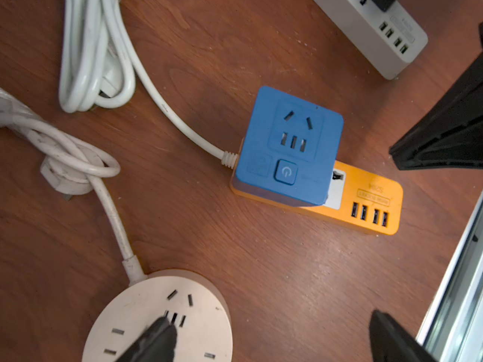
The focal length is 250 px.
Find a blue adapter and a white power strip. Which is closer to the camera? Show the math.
Blue adapter: at (289, 149), depth ≈ 15.7 cm
White power strip: at (389, 36), depth ≈ 26.7 cm
Compare the depths: 15.7 < 26.7
Closer to the camera: blue adapter
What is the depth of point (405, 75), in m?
0.295
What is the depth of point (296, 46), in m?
0.269
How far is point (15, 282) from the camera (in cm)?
19.0
